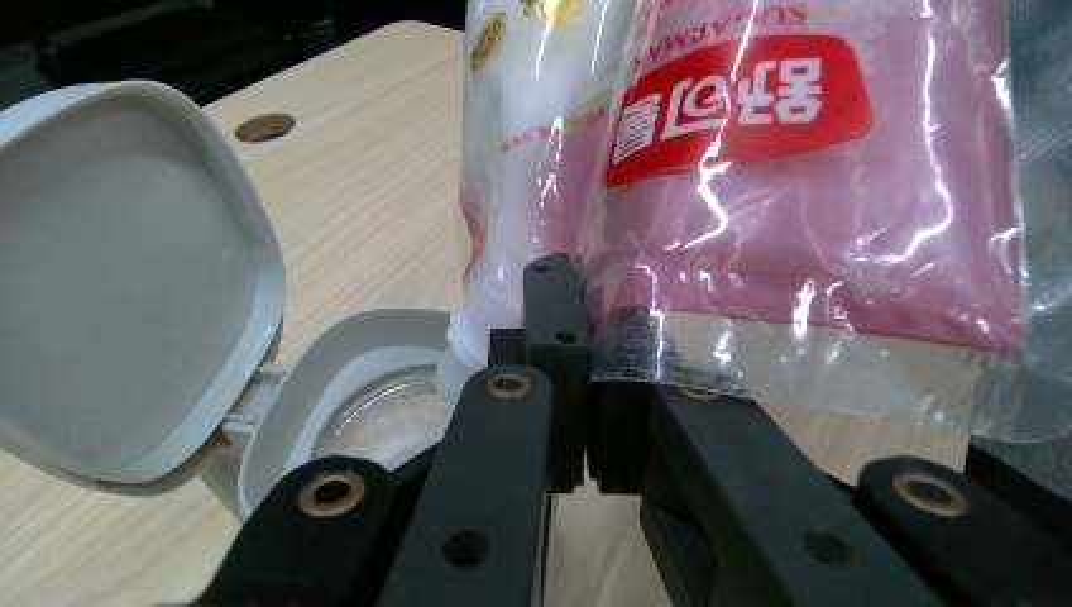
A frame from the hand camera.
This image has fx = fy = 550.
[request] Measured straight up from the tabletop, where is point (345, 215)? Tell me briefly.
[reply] Relative to the tabletop, the height of point (345, 215) is 0.000 meters.
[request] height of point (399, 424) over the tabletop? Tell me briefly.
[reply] Measured up from the tabletop, point (399, 424) is at 0.079 meters.
